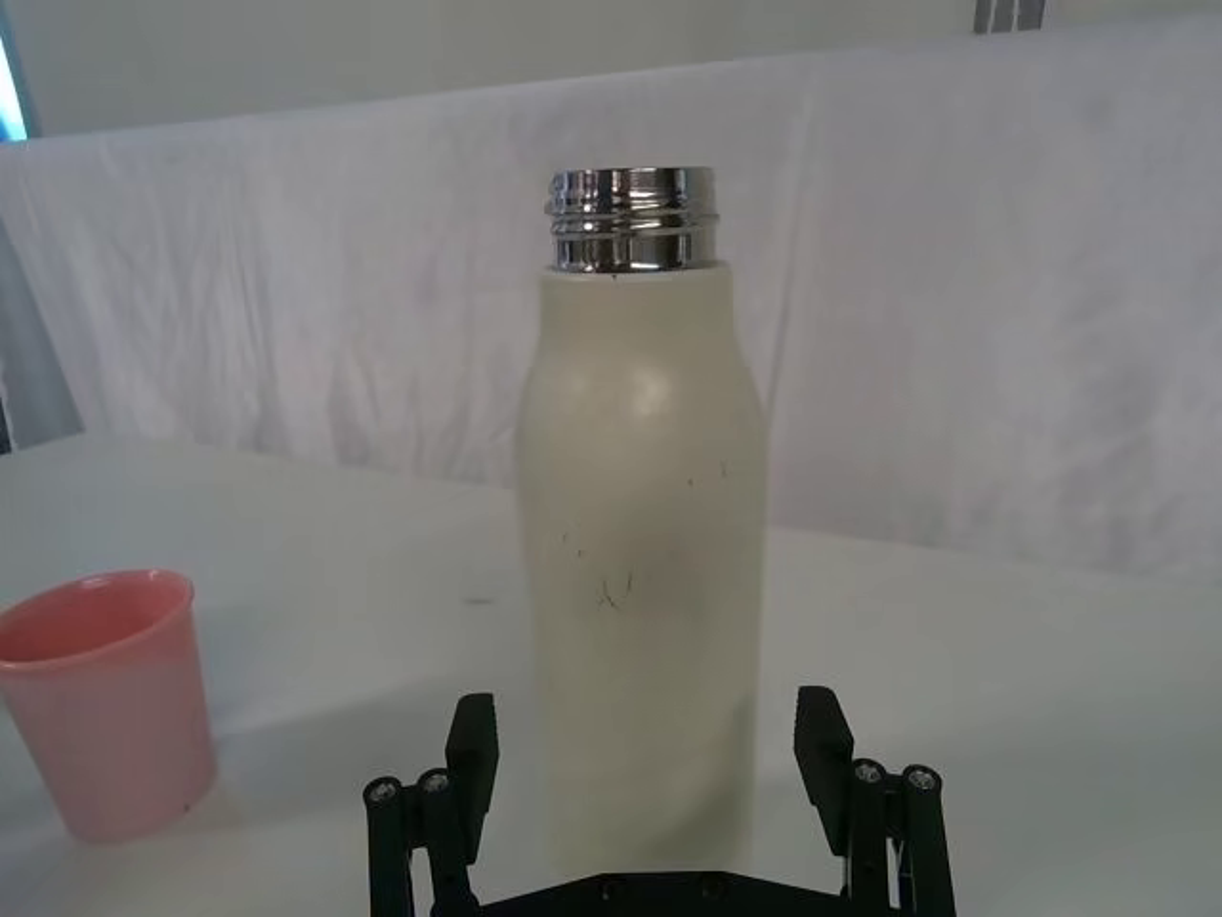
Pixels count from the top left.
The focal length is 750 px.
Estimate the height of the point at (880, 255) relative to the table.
17.9cm
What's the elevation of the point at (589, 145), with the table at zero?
26.1cm
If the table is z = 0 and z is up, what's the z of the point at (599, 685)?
10.5cm
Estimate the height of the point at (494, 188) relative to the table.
23.6cm
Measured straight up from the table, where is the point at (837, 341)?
12.2cm
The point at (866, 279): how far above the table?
16.4cm
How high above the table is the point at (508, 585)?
0.0cm
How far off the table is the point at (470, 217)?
21.5cm
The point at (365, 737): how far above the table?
0.0cm
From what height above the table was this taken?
21.0cm
